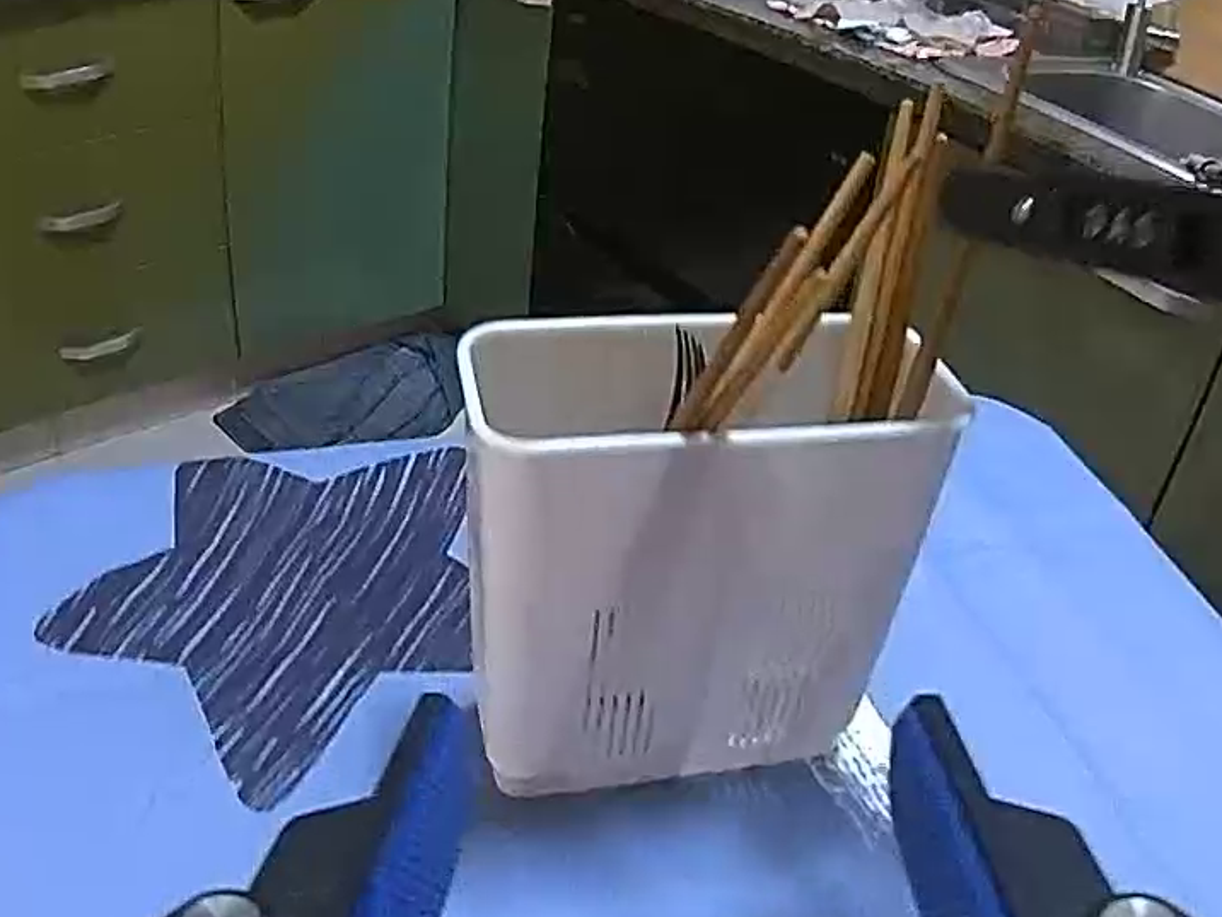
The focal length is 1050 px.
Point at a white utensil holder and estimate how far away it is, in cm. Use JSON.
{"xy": [683, 607], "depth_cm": 31.0}
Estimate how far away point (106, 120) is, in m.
1.294
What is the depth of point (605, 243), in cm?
144.8
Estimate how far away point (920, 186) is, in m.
0.313
